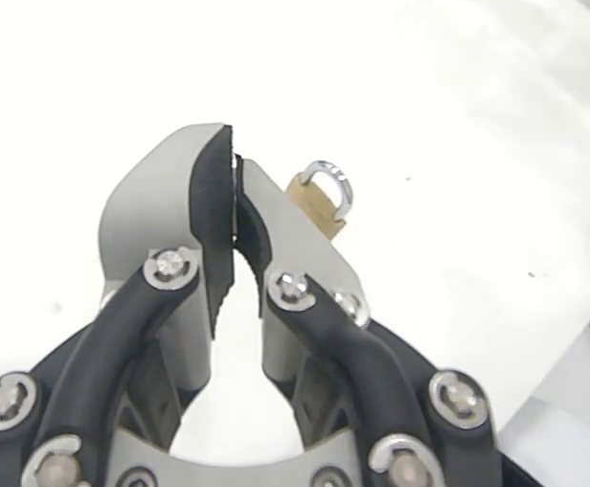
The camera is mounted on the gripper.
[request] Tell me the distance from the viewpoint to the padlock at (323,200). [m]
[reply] 0.29 m
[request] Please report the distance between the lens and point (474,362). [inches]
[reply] 12 in
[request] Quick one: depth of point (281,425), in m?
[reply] 0.26 m
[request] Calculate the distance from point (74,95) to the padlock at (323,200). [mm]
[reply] 191 mm
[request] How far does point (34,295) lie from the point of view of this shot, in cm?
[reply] 25 cm
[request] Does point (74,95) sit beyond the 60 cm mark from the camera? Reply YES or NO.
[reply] NO
